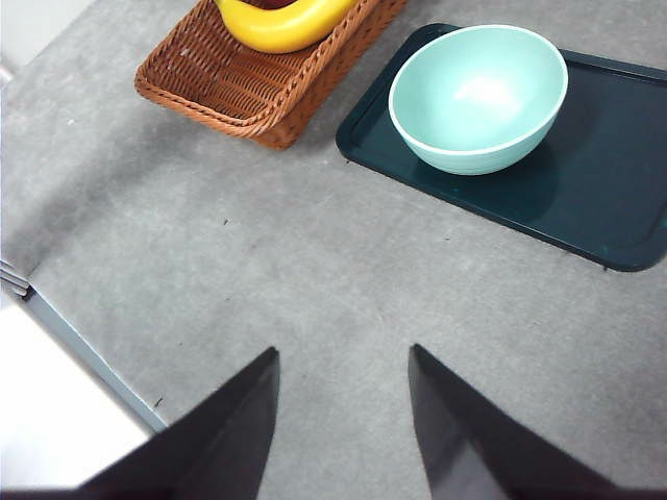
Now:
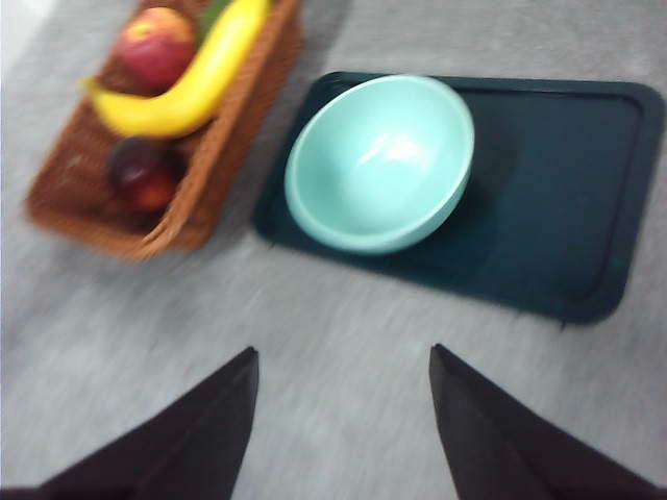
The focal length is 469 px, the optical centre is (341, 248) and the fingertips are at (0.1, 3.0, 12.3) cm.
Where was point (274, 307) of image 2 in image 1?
[342, 210]
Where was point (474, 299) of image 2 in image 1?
[529, 234]
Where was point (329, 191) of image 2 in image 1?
[420, 114]
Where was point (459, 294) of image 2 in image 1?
[516, 227]
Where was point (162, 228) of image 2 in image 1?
[260, 117]
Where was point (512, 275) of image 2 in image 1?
[569, 219]
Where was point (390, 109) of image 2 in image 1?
[491, 56]
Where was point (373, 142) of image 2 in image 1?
[469, 82]
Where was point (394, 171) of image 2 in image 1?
[480, 113]
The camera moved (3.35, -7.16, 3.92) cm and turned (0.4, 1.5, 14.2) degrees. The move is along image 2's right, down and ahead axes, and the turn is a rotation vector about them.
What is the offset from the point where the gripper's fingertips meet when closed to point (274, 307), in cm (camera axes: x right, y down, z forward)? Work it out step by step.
In image 1: (342, 210)
Lens distortion: small
Corrected for the turn = (342, 210) rotated by (-0.4, -1.5, -14.2) degrees = (321, 216)
Disparity in y = 216 − 307 = -91 px
Pixels from centre = 216 − 248 = -32 px
Depth = (focal length × move down − pixels from centre × move ahead) ÷ disparity = (469 × (-7.16) − (-32) × 3.92) ÷ (-91) = (-3358.04 − (-125.44)) ÷ (-91) = -3232.6 ÷ (-91) = 35.5 cm
Right of the camera = (x − centre x) × depth ÷ focal length = (274 − 341) × 35.5 ÷ 469 = -5.1 cm
Down from the camera = (y − centre y) × depth ÷ focal length = (307 − 248) × 35.5 ÷ 469 = 4.5 cm
From the fingertips = (right, down, depth) − fingertips = (-5.1, 4.5, 35.5) − (0.1, 3.0, 12.3) = (-5.2, 1.5, 23.2) cm
If I closed now, would that point be between the fingertips? no
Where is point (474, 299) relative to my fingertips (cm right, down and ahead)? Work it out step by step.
In image 1: (529, 234)
Lens distortion: small
Corrected for the turn = (529, 234) rotated by (-0.4, -1.5, -14.2) degrees = (506, 194)
Disparity in y = 194 − 299 = -105 px
Pixels from centre = 194 − 248 = -54 px
Depth = (focal length × move down − pixels from centre × move ahead) ÷ disparity = (469 × (-7.16) − (-54) × 3.92) ÷ (-105) = (-3358.04 − (-211.68)) ÷ (-105) = -3146.36 ÷ (-105) = 30.0 cm
Right of the camera = (x − centre x) × depth ÷ focal length = (474 − 341) × 30.0 ÷ 469 = 8.5 cm
Down from the camera = (y − centre y) × depth ÷ focal length = (299 − 248) × 30.0 ÷ 469 = 3.3 cm
From the fingertips = (right, down, depth) − fingertips = (8.5, 3.3, 30.0) − (0.1, 3.0, 12.3) = (8.4, 0.3, 17.7) cm
If I closed now, would that point be between the fingertips? no
